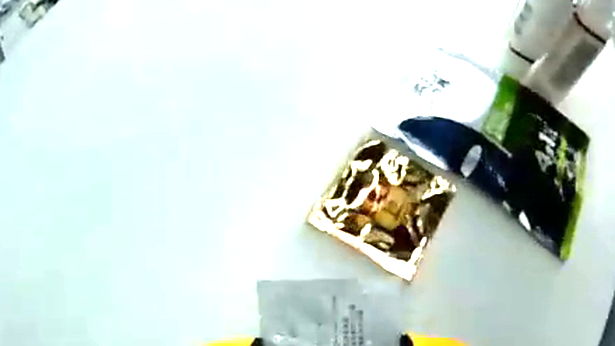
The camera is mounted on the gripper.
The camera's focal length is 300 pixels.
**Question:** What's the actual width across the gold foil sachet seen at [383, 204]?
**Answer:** Somewhere near 6.1 centimetres.

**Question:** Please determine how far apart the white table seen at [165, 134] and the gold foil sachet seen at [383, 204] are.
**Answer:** I get 15.3 centimetres.

